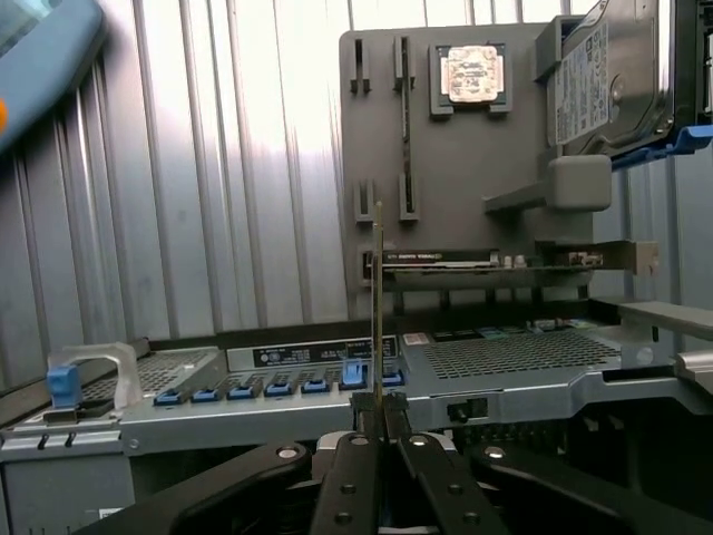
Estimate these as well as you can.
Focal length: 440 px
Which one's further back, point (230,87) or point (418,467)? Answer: point (230,87)
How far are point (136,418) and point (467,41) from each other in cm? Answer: 35.9
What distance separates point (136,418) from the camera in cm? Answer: 22.1
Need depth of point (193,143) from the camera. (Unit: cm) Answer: 37.6
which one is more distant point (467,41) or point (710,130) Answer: point (467,41)
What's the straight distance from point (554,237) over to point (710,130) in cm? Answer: 16.2
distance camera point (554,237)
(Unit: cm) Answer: 36.4
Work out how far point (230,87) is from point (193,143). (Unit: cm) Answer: 5.7
